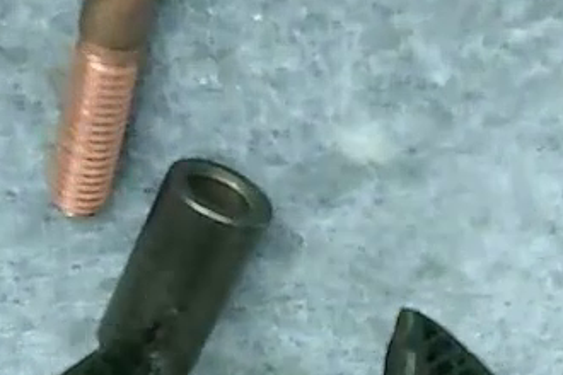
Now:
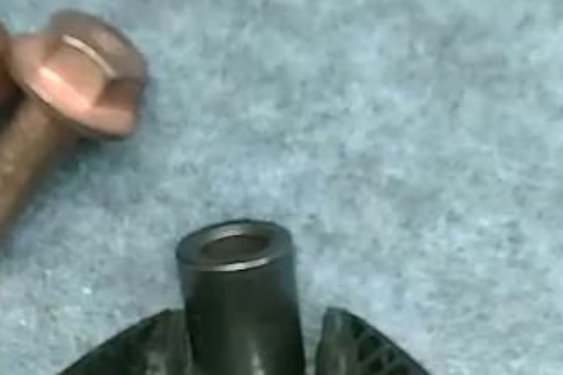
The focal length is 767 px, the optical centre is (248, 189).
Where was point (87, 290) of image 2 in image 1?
[258, 17]
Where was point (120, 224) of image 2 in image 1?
out of view
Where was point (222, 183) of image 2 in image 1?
out of view
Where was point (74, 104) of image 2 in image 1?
out of view
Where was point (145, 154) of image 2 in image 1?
out of view
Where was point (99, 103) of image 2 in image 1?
out of view
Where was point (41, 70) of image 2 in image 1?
out of view
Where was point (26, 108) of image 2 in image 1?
out of view
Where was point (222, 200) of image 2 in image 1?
out of view
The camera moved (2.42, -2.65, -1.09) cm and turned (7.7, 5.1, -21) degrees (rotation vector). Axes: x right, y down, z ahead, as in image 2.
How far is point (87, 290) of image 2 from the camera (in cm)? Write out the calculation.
In image 1: (258, 17)
Lens distortion: small
Without the rotation = (258, 17) rotated by (-7.7, -5.1, 21) degrees = (233, 123)
Shift in y = 123 - 290 = -167 px
Pixels from centre = 123 - 189 = -66 px
Depth = (focal length * move down - pixels from centre * move ahead) / shift = (767 * (-2.65) - (-66) * (-1.09)) / (-167) = (-2032.55 - 71.94) / (-167) = -2104.49 / (-167) = 12.6 cm
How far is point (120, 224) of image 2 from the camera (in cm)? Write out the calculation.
In image 1: out of view, so can't triangulate
Estimated depth ~ 12.2 cm
